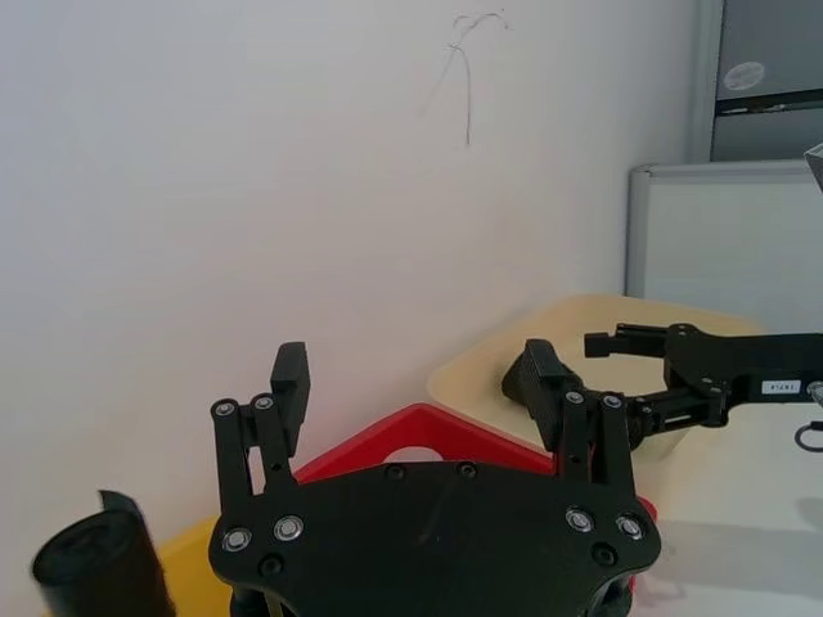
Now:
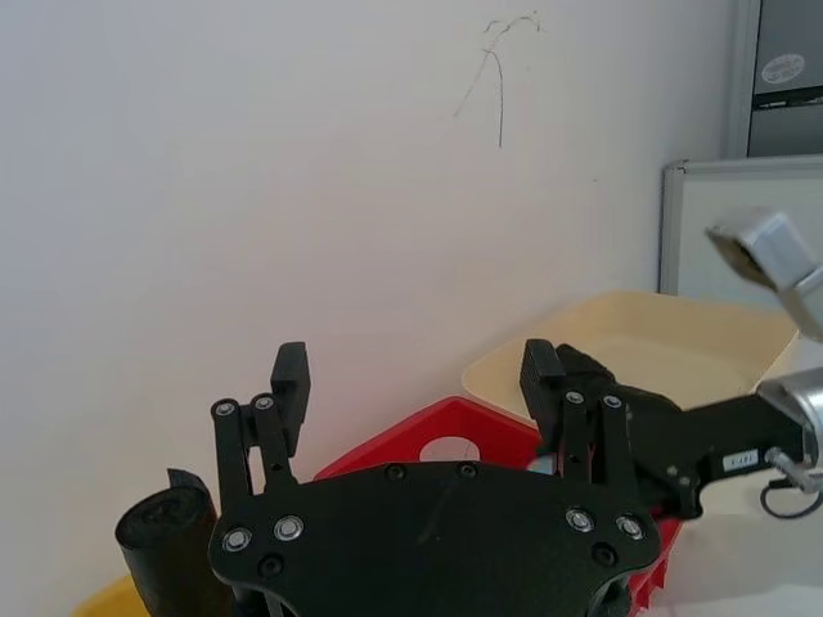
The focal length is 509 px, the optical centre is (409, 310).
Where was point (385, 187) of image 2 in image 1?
[347, 184]
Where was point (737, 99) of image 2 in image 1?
[701, 105]
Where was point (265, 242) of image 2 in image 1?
[217, 241]
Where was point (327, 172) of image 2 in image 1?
[285, 168]
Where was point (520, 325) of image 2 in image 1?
[488, 329]
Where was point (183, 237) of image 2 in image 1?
[124, 234]
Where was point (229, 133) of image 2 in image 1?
[176, 123]
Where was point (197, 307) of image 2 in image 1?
[140, 311]
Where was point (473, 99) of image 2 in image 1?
[440, 96]
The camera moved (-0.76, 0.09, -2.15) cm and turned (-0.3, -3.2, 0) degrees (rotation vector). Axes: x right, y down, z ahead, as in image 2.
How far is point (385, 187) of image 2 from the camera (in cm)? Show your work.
In image 1: (347, 184)
Lens distortion: small
With the camera's turn undone = (347, 184) rotated by (0.3, 3.2, 0) degrees = (376, 182)
Shift in x = 376 - 385 = -9 px, too small to triangulate
Estimated depth: about 52.3 cm
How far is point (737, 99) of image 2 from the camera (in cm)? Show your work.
In image 1: (701, 105)
Lens distortion: small
With the camera's turn undone = (701, 105) rotated by (0.3, 3.2, 0) degrees = (741, 95)
Shift in x = 741 - 737 = 4 px, too small to triangulate
Estimated depth: about 91.8 cm
